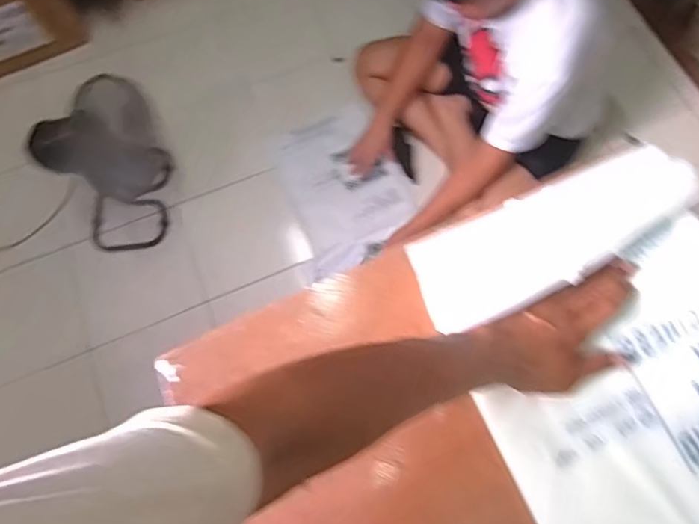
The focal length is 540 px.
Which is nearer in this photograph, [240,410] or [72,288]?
[240,410]

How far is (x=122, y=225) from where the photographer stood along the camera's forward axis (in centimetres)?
143.4

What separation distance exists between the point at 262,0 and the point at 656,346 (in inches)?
62.28

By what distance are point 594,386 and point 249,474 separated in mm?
355

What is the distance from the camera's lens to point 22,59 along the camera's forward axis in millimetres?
1558

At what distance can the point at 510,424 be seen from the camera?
49.5cm

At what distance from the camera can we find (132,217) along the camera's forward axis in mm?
1438

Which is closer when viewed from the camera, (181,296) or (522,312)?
(522,312)

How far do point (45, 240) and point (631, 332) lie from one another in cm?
139.7

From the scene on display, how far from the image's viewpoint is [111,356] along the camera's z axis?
1361mm

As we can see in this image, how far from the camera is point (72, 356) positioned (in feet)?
4.454

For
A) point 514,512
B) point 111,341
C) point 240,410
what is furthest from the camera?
point 111,341

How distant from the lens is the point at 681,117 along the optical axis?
146.5 centimetres

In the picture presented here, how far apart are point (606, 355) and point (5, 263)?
1.428 metres

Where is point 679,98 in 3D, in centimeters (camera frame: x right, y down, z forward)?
(96.2, -47.6, 145.9)

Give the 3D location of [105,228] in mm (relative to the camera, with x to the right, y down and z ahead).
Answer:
(-620, -93, 1438)

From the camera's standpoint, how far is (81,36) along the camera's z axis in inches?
61.90

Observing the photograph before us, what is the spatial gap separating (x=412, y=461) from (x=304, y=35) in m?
1.529

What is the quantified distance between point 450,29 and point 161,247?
91.0 cm

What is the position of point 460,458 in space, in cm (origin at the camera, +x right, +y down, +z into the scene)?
(10.3, 17.7, 50.2)

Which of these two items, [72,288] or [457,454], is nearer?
[457,454]

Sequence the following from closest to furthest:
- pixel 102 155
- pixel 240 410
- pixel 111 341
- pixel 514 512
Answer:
pixel 240 410 → pixel 514 512 → pixel 102 155 → pixel 111 341

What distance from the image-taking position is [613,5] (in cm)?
151.3
